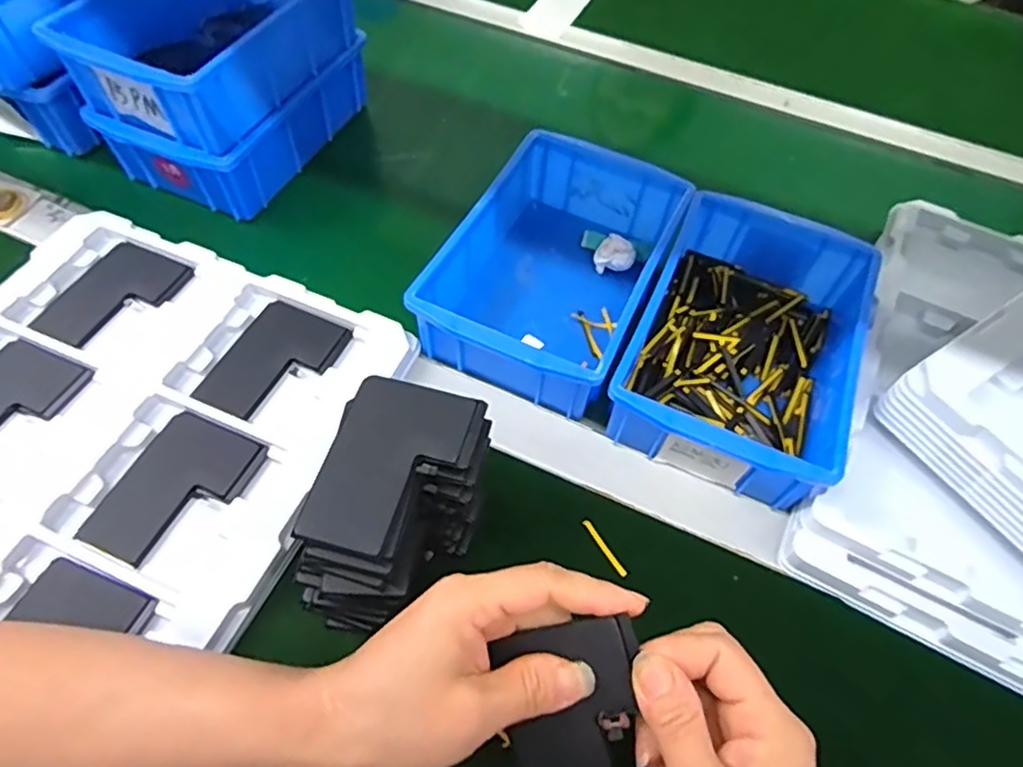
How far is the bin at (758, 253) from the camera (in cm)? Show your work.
Edges: (812, 220), (708, 479)
Real size ≈ 18.7 cm
Apparent size = √((812 − 708)² + (479 − 220)²) = 279 px
Focal length ≈ 640 px
Distance = focal length × real size ÷ apparent size = 640 × 18.7 ÷ 279 = 42.9 cm
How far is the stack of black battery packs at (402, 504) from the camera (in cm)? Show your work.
Edges: (440, 390), (341, 629)
Real size ≈ 13.5 cm
Apparent size = √((440 − 341)² + (629 − 390)²) = 259 px
Distance = focal length × real size ÷ apparent size = 640 × 13.5 ÷ 259 = 33.4 cm
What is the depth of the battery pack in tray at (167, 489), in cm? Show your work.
Edges: (230, 429), (119, 559)
Real size ≈ 10.0 cm
Apparent size = √((230 − 119)² + (559 − 429)²) = 171 px
Distance = focal length × real size ÷ apparent size = 640 × 10.0 ÷ 171 = 37.4 cm
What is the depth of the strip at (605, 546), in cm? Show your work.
Edges: (583, 519), (626, 577)
Real size ≈ 4.3 cm
Apparent size = √((626 − 583)² + (577 − 519)²) = 72 px
Distance = focal length × real size ÷ apparent size = 640 × 4.3 ÷ 72 = 38.2 cm
